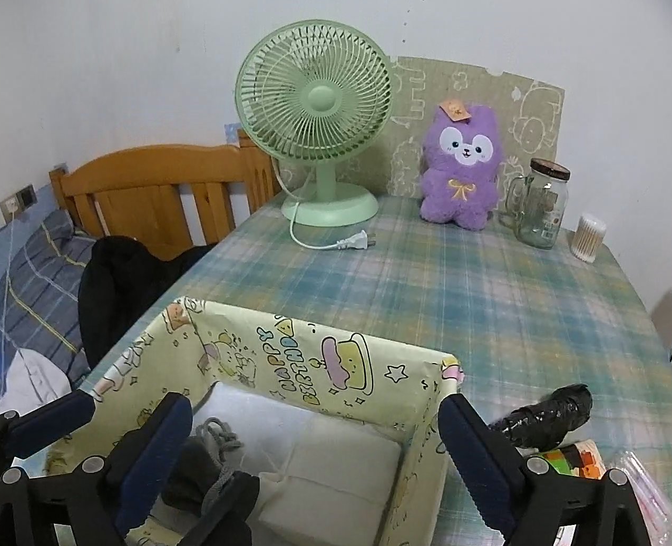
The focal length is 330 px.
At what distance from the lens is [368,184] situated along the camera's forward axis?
2.098 feet

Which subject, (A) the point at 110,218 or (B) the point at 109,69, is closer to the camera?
(B) the point at 109,69

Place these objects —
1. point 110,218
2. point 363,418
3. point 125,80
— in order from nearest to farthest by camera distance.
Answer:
point 363,418, point 125,80, point 110,218

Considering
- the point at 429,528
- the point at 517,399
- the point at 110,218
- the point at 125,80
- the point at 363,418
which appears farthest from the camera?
the point at 110,218

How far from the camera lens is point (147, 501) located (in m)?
0.06

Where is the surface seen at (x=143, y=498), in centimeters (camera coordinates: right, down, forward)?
(-4.7, 5.4, 5.4)

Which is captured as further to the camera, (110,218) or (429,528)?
(110,218)

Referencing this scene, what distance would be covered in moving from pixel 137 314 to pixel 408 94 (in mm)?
757

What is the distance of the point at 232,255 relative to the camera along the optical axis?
1.486 ft

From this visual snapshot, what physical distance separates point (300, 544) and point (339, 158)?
0.46 m

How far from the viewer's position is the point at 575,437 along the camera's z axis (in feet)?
0.67

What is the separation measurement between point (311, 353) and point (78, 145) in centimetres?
112.1

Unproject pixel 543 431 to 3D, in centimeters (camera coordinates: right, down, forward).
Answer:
(15.8, 11.2, 18.5)

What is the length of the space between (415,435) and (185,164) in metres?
0.74

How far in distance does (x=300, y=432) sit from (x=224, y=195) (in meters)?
0.64

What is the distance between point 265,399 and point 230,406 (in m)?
0.03

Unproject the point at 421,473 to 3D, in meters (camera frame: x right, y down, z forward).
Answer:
(0.043, 0.095, 0.132)

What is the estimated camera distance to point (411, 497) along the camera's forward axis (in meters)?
0.13

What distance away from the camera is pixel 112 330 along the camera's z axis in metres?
0.61

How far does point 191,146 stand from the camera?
0.67 metres

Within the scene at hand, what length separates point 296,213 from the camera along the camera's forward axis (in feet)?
1.76

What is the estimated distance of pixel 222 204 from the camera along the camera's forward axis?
0.73 metres

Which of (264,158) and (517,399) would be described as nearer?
(517,399)
